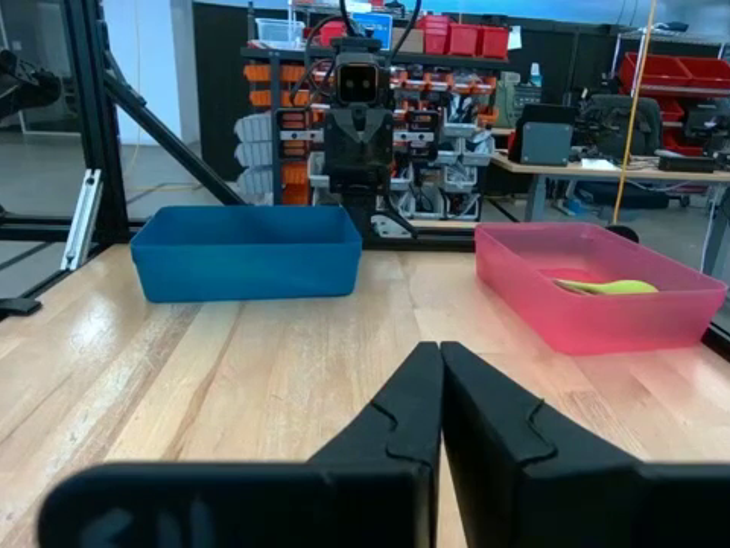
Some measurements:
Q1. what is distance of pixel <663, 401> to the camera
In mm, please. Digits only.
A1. 410

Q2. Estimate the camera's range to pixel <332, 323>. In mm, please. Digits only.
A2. 529

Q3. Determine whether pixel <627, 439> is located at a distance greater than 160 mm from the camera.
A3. yep

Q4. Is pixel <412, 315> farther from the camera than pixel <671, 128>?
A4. nope

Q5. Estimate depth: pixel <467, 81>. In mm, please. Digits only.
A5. 2271

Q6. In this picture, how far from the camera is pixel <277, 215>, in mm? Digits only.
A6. 721

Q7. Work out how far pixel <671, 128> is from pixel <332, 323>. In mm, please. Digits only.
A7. 3806

